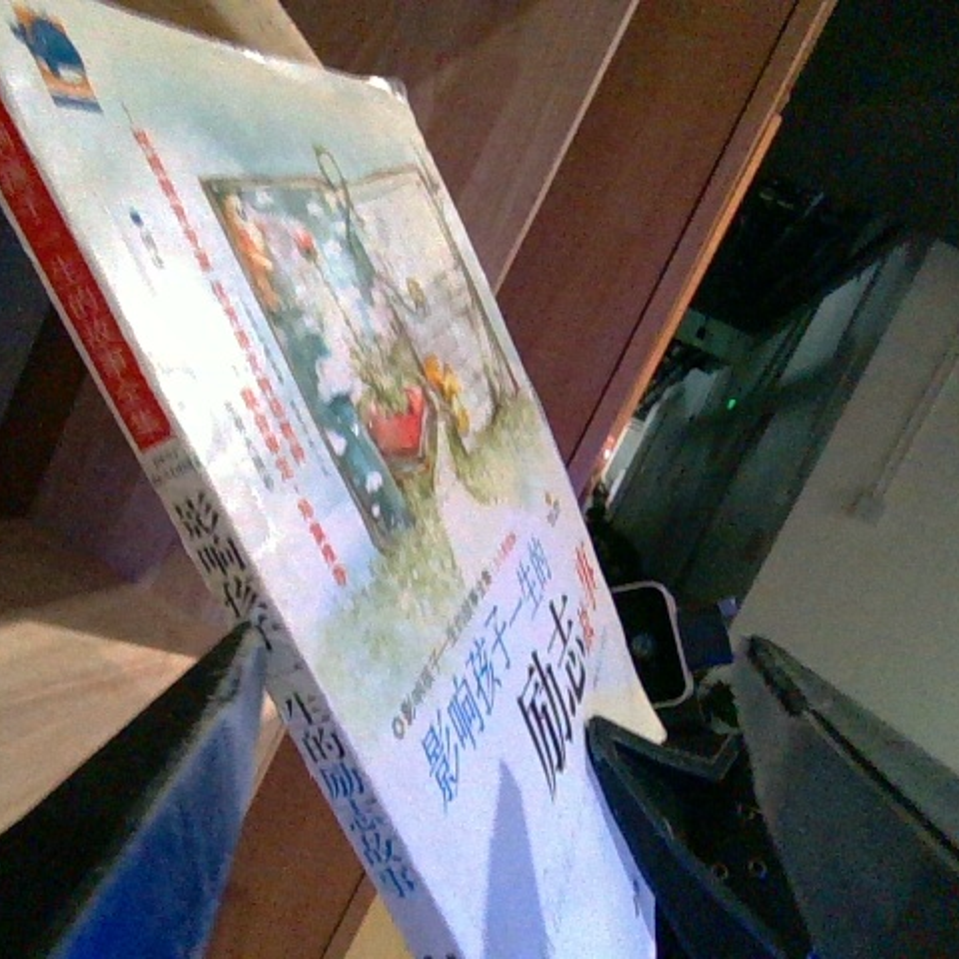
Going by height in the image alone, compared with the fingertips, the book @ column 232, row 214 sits higher.
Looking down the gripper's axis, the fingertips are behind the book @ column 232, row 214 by 61 mm.
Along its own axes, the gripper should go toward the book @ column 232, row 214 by 41 mm to the left and 43 mm up.
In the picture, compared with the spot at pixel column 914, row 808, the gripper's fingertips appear higher.
